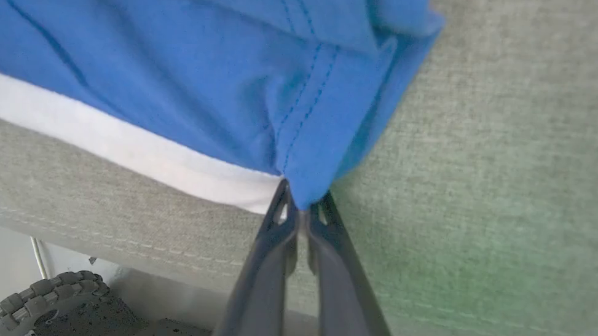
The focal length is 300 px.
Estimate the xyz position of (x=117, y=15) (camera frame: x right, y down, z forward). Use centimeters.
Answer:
(-5.1, -4.3, 8.2)

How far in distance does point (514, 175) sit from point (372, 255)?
4.7 centimetres

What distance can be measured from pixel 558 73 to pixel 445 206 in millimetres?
42

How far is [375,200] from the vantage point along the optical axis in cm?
9.2

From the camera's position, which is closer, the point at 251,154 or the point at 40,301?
the point at 251,154

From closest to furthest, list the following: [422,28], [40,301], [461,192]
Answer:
[422,28]
[461,192]
[40,301]

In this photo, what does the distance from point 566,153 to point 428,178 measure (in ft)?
0.11

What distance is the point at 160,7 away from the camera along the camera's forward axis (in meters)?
0.08

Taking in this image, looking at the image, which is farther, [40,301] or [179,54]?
[40,301]

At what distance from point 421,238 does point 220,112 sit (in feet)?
0.23

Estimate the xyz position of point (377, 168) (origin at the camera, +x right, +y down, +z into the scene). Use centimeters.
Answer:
(2.3, 0.0, 8.8)

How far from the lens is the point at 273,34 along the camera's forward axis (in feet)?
0.24

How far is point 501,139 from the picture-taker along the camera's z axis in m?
0.07

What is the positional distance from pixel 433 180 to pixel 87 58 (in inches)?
4.22

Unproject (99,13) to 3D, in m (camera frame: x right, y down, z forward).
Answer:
(-0.056, -0.043, 0.082)

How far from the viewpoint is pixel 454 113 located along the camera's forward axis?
75mm

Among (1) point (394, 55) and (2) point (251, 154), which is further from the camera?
(2) point (251, 154)

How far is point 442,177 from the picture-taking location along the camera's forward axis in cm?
8.3

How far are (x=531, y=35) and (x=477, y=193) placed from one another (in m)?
0.04

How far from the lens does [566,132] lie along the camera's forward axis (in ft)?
0.23

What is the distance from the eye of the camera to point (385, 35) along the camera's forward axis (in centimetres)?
6.6

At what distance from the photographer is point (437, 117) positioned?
0.253 feet

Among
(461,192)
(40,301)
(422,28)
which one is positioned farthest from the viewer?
(40,301)
